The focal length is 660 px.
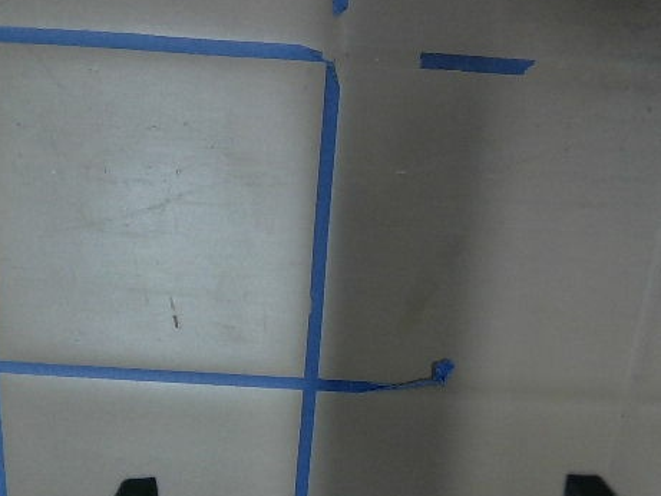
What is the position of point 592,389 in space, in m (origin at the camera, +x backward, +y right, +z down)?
(-0.515, 0.201, 0.109)

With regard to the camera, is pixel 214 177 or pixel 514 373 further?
pixel 514 373

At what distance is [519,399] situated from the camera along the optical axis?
0.52 meters

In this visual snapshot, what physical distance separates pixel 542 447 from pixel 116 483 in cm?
34.2

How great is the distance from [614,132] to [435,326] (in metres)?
0.18

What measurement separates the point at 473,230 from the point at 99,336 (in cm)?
28.7

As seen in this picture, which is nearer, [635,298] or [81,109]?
[81,109]

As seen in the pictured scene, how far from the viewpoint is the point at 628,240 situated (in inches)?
18.88

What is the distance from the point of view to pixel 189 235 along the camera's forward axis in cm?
47.3

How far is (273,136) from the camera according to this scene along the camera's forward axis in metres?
0.45

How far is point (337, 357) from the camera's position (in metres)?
0.50

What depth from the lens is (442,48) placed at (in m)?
0.44

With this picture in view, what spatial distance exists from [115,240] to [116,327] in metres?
0.07

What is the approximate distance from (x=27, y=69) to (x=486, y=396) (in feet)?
1.33

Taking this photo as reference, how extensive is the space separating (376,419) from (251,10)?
0.31 metres

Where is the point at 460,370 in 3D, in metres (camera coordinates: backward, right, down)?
(-0.508, 0.099, 0.093)

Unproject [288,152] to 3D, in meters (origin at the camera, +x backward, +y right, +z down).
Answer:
(-0.457, -0.029, -0.066)

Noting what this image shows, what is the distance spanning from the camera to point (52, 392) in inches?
20.00

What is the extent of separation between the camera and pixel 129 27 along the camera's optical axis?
43.0 centimetres

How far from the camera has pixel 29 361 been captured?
0.50 meters

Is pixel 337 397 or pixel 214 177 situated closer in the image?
pixel 214 177
